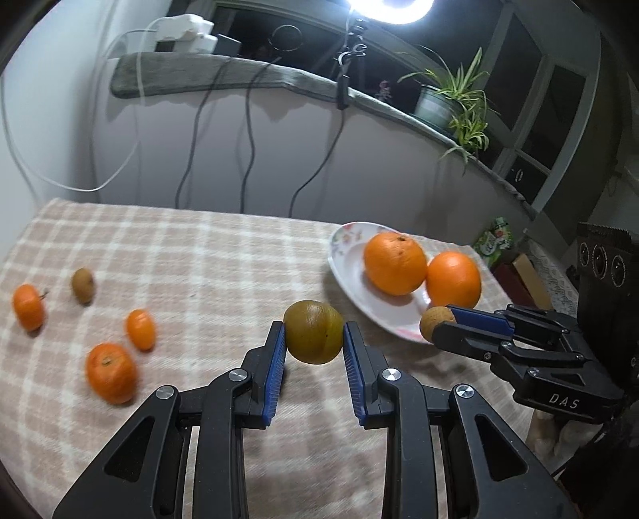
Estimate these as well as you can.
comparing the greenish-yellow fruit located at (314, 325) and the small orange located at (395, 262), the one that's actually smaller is the greenish-yellow fruit.
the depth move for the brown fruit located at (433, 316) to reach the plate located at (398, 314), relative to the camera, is farther
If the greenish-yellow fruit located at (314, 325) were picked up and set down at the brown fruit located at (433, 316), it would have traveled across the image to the right.
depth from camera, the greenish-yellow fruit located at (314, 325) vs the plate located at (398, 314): closer
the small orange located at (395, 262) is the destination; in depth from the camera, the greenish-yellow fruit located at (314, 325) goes farther
